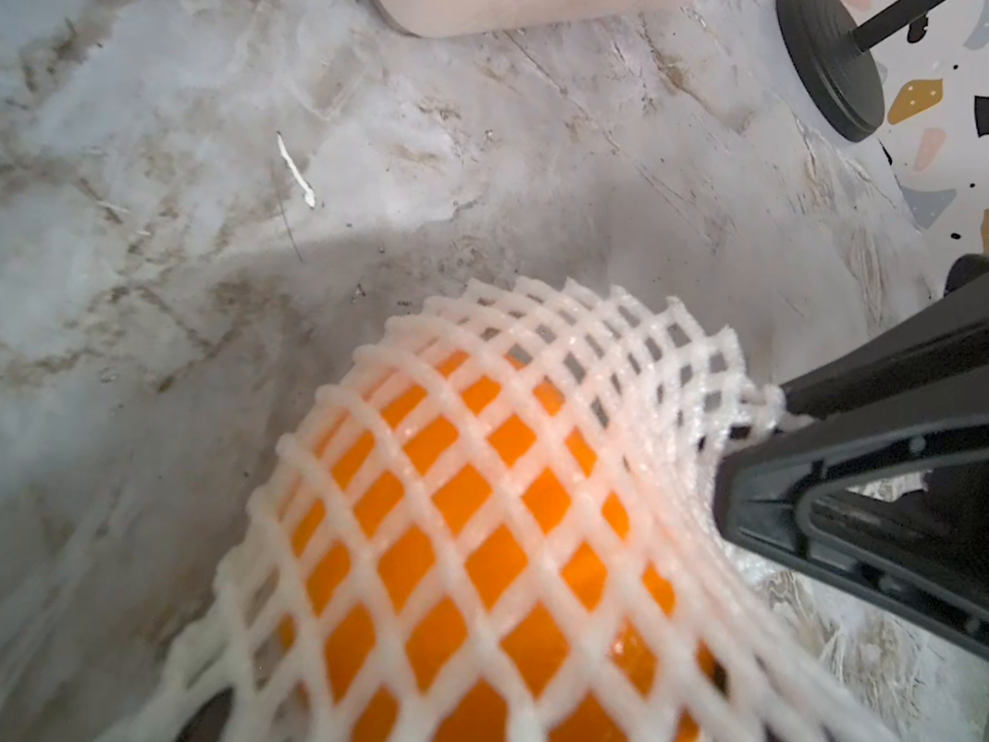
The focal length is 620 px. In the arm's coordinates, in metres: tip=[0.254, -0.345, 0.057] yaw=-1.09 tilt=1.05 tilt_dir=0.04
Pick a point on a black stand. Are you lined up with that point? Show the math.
Black stand: at (827, 43)
Going straight down, the gripper lands at: (349, 676)
Gap right in the image ≈ 0.297 m
Gap up in the image ≈ 0.338 m
Image right, in the arm's axes = (cos(yaw), sin(yaw)) = (cos(-1.09), sin(-1.09)) = (0.462, -0.887)
Image up, in the arm's axes = (-sin(yaw), cos(yaw)) = (0.887, 0.462)
Move = gap right × image right + gap up × image up = 0.297 × (0.462, -0.887) + 0.338 × (0.887, 0.462) = (0.437, -0.107) m
Target = tip + move = (0.254, -0.345) + (0.437, -0.107) = (0.691, -0.452) m
Length of the move = √(0.437² + (-0.107)²) = 0.450 m
Lined up (within 0.02 m)? 0.450 ≥ 0.02, so no
